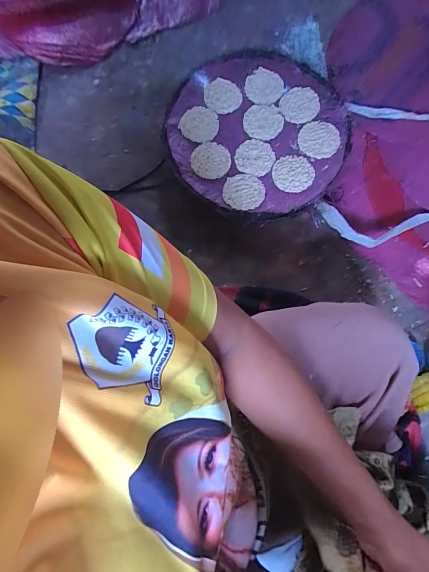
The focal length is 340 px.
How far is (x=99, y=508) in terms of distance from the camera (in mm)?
210

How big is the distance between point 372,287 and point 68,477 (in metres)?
0.598

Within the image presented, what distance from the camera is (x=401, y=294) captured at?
63.3cm

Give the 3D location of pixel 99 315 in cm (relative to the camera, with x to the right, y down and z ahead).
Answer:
(-7.0, 1.8, 20.8)

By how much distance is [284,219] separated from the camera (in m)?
0.668

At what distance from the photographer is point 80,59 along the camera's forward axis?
0.767m

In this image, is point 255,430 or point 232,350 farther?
point 255,430

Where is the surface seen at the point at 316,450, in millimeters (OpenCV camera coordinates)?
(99, 159, 332)

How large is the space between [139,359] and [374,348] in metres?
0.289

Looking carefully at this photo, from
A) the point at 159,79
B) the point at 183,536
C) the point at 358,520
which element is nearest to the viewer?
the point at 183,536

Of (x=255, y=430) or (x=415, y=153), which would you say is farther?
(x=415, y=153)

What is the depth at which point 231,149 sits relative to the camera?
69.2 cm

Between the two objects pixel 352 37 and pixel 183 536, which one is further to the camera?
pixel 352 37

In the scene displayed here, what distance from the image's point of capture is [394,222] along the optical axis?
653mm

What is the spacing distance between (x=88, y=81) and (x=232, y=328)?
0.710 metres

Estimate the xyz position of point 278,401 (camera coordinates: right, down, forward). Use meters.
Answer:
(0.065, 0.118, 0.352)

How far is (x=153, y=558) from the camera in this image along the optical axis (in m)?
0.214

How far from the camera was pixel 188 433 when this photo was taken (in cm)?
26.2

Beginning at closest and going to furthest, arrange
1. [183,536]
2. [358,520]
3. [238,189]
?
[183,536]
[358,520]
[238,189]

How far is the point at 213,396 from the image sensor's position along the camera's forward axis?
0.900ft

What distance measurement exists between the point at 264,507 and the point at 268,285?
1.203 ft

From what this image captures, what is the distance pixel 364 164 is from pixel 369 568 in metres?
0.646

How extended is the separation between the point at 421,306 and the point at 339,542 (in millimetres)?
437
